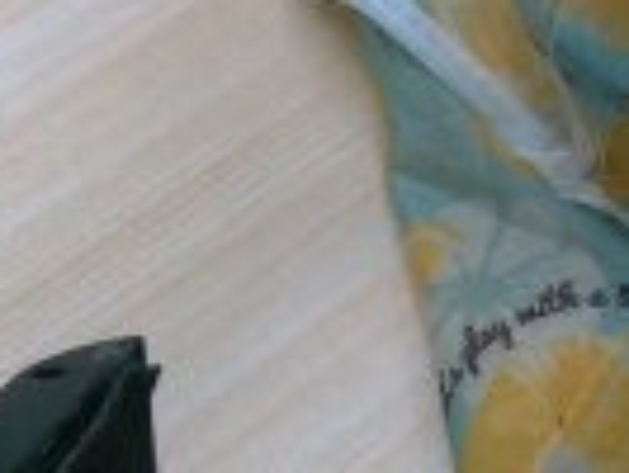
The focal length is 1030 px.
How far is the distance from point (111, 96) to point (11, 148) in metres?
0.023

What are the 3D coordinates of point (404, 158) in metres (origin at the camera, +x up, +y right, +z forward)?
(0.015, 0.018, 0.199)

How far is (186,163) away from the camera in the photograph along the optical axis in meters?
0.213

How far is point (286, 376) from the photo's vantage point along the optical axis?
18.6 cm

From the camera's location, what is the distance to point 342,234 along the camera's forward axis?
0.200 metres

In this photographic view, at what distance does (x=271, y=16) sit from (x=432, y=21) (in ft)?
0.150

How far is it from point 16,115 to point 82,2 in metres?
0.033

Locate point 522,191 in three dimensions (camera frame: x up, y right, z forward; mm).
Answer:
(8, 39, 188)

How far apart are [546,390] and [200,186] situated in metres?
0.081

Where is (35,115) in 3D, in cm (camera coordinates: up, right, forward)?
(2.4, -5.7, 22.4)

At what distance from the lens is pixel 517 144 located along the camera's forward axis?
190 mm

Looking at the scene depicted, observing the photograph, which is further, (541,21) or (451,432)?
(451,432)

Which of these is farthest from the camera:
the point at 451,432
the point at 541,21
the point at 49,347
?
the point at 49,347

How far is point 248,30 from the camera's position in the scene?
23.0 cm

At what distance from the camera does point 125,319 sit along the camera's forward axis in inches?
7.70

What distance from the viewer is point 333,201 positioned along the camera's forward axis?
20.4 centimetres

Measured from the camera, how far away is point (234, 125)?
21.7 centimetres

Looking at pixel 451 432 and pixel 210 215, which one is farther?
pixel 210 215

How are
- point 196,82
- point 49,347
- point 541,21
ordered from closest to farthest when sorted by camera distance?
point 541,21 < point 49,347 < point 196,82

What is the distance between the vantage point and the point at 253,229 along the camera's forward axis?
203 mm

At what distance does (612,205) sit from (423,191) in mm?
36

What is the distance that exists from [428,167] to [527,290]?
33 millimetres

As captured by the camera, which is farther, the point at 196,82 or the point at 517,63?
the point at 196,82
